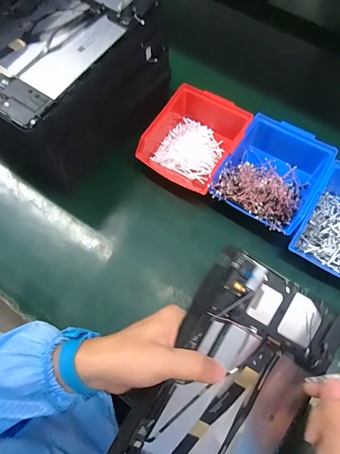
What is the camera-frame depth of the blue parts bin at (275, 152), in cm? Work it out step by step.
Edge pixels: (324, 143), (276, 230)
Real span parallel to the image plane ≈ 13.9 cm
Apparent span = √((324 − 276)² + (230 − 143)²) = 99 px
Focal length ≈ 300 px
Depth = focal length × real span / apparent span = 300 × 13.9 / 99 = 42.1 cm
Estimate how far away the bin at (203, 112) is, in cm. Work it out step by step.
Edge pixels: (218, 95), (164, 178)
Real span parallel to the image plane ≈ 14.6 cm
Apparent span = √((218 − 164)² + (178 − 95)²) = 99 px
Depth = focal length × real span / apparent span = 300 × 14.6 / 99 = 44.2 cm
